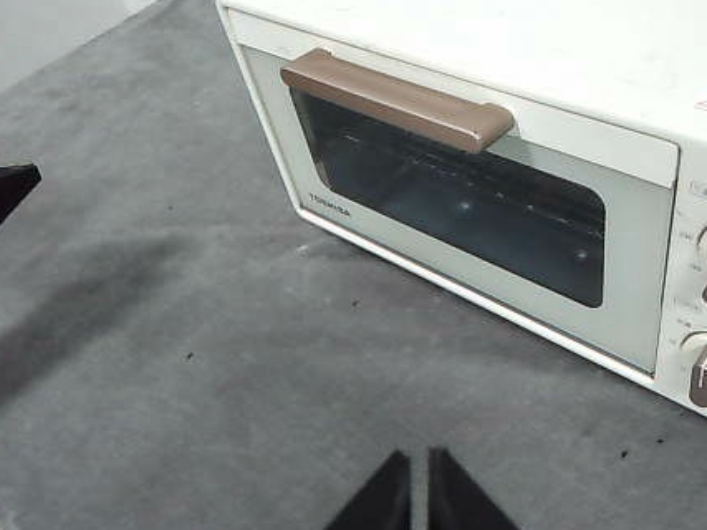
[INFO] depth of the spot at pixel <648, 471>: 16 inches.
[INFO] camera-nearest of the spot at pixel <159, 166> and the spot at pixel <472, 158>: The spot at pixel <472, 158>.
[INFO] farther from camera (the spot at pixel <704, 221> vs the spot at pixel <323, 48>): The spot at pixel <323, 48>.
